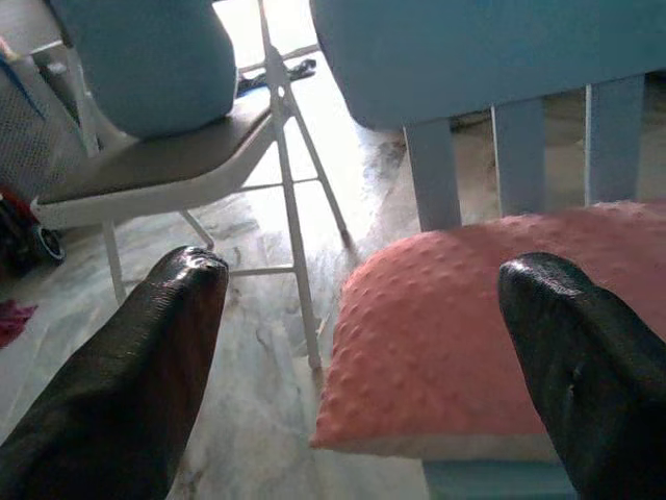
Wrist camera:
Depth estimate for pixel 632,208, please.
Depth: 37.9 cm.
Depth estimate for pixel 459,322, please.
Depth: 31.6 cm.
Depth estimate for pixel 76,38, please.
Depth: 70.9 cm.
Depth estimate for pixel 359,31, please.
Depth: 37.3 cm.
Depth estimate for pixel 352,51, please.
Depth: 38.2 cm.
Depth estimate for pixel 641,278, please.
Depth: 31.1 cm.
